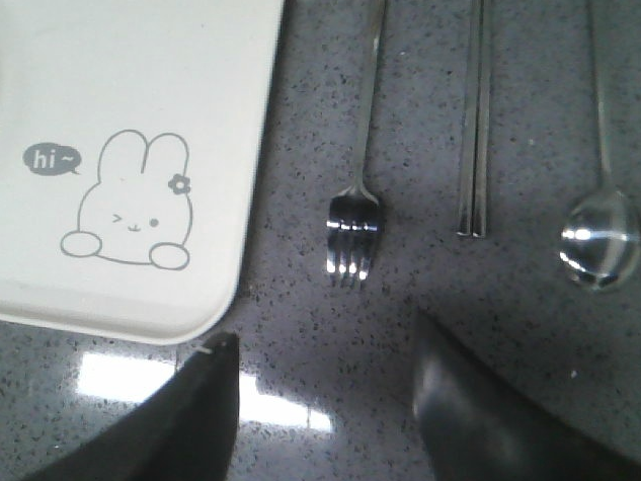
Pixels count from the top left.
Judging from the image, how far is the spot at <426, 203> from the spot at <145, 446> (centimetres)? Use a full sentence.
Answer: The estimated distance from the spot at <145, 446> to the spot at <426, 203> is 20.2 cm.
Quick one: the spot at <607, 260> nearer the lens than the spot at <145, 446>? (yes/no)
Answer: no
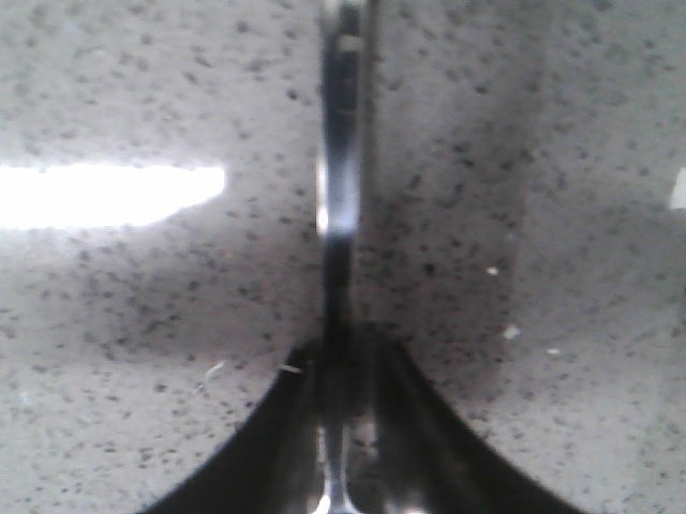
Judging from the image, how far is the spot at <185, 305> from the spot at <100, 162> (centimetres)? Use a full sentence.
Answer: The estimated distance from the spot at <100, 162> to the spot at <185, 305> is 3.4 cm.
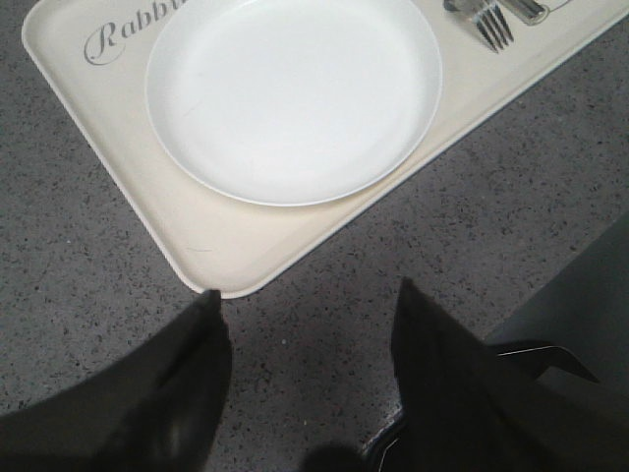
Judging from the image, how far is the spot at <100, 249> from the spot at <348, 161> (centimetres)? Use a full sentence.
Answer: The estimated distance from the spot at <348, 161> to the spot at <100, 249> is 15.6 cm.
